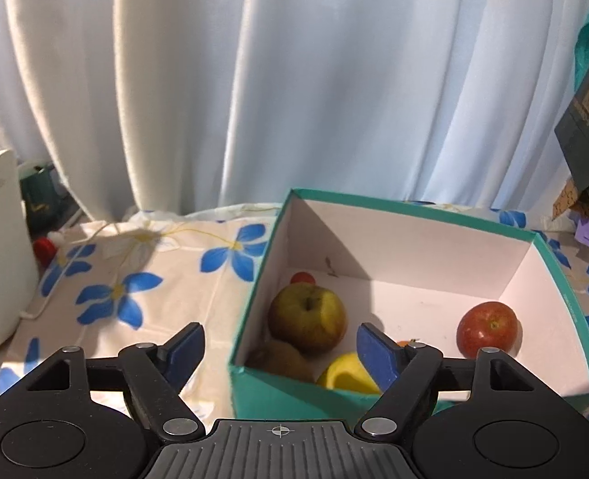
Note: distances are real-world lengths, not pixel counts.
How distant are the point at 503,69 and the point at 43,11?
0.626 metres

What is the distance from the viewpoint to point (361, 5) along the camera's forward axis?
0.342 meters

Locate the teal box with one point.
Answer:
(567,306)

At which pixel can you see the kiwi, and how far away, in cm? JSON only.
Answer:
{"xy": [278, 359], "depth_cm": 22.4}

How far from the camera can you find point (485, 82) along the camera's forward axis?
1.351ft

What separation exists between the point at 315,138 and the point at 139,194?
0.261 m

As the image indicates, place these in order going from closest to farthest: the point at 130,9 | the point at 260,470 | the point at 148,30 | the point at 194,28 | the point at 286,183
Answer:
the point at 260,470
the point at 130,9
the point at 148,30
the point at 194,28
the point at 286,183

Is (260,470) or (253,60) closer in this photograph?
(260,470)

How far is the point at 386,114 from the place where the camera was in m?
0.452

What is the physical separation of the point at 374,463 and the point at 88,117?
0.479 metres

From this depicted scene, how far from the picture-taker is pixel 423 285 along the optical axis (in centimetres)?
37.3

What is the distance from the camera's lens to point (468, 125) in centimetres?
46.2

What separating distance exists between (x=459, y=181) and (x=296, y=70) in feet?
1.104

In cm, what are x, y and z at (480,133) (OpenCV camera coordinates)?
(30.1, -17.2, 46.8)

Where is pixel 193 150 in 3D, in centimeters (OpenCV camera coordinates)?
(-13.9, -12.4, 44.4)

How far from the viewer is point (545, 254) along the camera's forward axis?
282 millimetres

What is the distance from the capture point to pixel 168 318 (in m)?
0.318

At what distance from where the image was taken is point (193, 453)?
0.167 feet

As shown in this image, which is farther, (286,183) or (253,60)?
(286,183)
